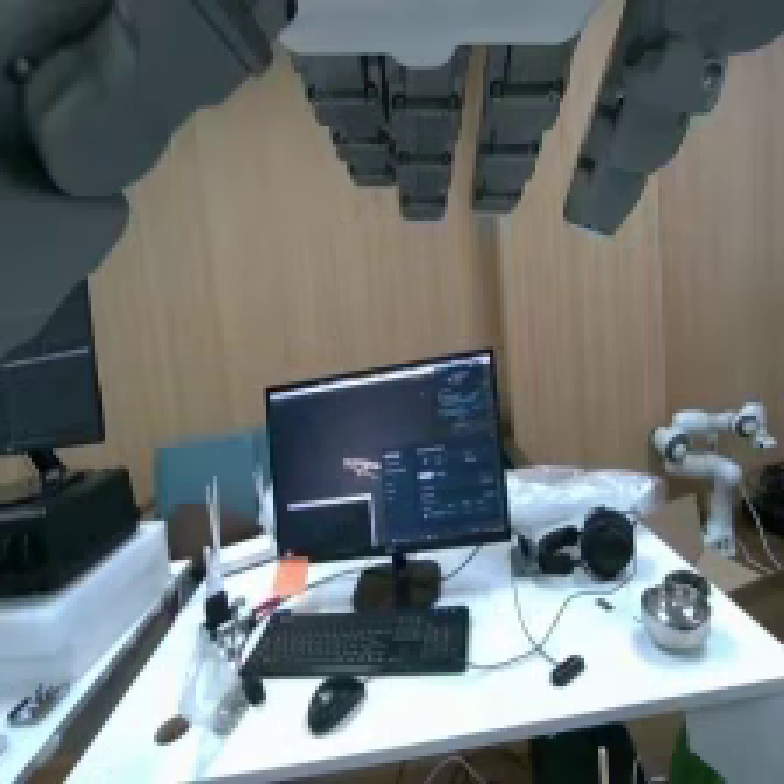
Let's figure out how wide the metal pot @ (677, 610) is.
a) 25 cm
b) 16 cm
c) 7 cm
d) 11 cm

d)

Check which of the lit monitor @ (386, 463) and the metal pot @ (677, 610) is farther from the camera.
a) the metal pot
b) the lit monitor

b)

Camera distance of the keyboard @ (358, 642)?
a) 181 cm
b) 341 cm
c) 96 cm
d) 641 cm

c)

